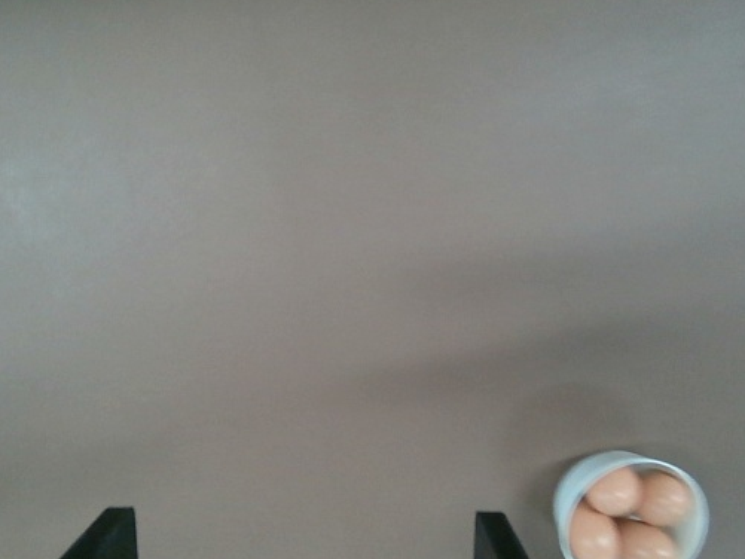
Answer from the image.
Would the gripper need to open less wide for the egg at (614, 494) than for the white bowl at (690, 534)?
yes
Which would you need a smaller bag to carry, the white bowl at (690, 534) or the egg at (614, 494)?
the egg
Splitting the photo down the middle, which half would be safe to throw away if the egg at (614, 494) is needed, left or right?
left
